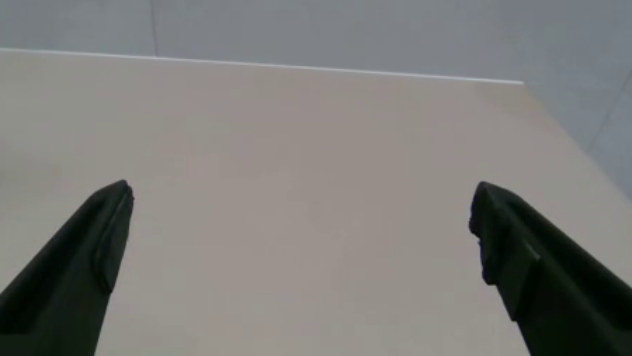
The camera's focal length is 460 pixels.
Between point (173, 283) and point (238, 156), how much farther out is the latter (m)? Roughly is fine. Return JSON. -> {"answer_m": 0.15}
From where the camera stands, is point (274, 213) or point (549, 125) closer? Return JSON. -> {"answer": "point (274, 213)"}
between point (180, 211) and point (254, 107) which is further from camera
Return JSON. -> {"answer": "point (254, 107)"}
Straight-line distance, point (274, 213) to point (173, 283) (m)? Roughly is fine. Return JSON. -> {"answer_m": 0.12}
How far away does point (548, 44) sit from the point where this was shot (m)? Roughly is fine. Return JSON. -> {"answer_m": 0.79}
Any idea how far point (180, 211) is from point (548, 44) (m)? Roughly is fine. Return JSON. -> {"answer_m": 0.67}
